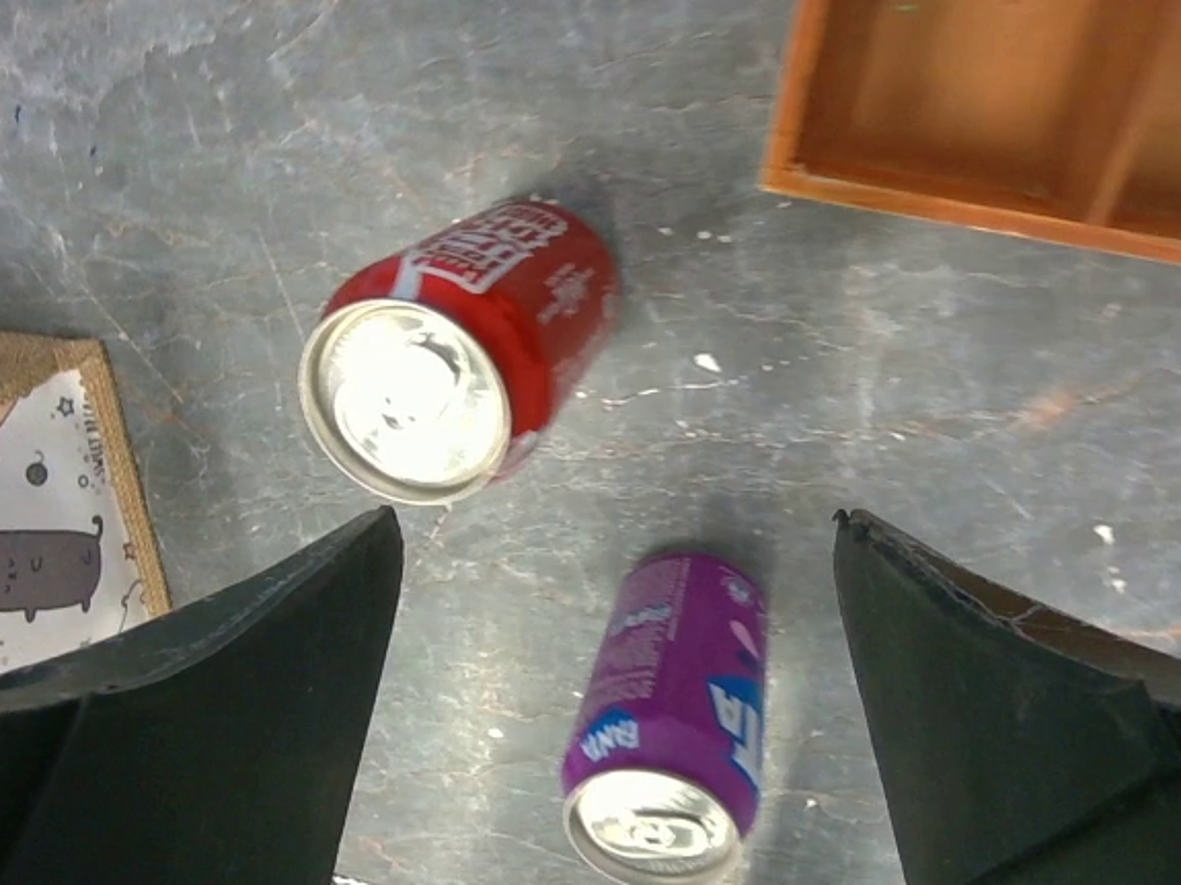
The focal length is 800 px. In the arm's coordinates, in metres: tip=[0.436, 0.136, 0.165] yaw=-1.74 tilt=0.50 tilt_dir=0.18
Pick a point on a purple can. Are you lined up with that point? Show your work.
Purple can: pixel (666, 740)
Where the gripper would land: (696, 319)
Offset right in the picture: about 0.005 m (as if seen from straight overhead; perspective puts the point's pixel left of the landing spot)
Offset up in the picture: about -0.103 m
Picture right, in the arm's axes = (cos(yaw), sin(yaw)) = (cos(-1.74), sin(-1.74)) = (-0.168, -0.986)
Picture up, in the arm's axes = (-sin(yaw), cos(yaw)) = (0.986, -0.168)
Move = offset right * picture right + offset up * picture up = 0.005 * (-0.168, -0.986) + (-0.103) * (0.986, -0.168) = (-0.102, 0.012) m
New position = tip + move = (0.436, 0.136) + (-0.102, 0.012) = (0.334, 0.148) m
Length of the move = sqrt((-0.102)^2 + 0.012^2) = 0.103 m
Lined up (within 0.02 m)? 0.103 >= 0.02, so no
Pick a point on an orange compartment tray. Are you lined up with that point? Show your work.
Orange compartment tray: pixel (1036, 95)
Where the gripper would land: (696, 319)
Offset right in the picture: about 0.099 m
Offset up in the picture: about 0.076 m
Picture right, in the arm's axes = (cos(yaw), sin(yaw)) = (cos(-1.74), sin(-1.74)) = (-0.168, -0.986)
Picture up, in the arm's axes = (-sin(yaw), cos(yaw)) = (0.986, -0.168)
Move = offset right * picture right + offset up * picture up = 0.099 * (-0.168, -0.986) + 0.076 * (0.986, -0.168) = (0.058, -0.110) m
New position = tip + move = (0.436, 0.136) + (0.058, -0.110) = (0.494, 0.026) m
Length of the move = sqrt(0.058^2 + (-0.110)^2) = 0.124 m
Lined up (within 0.02 m)? 0.124 >= 0.02, so no
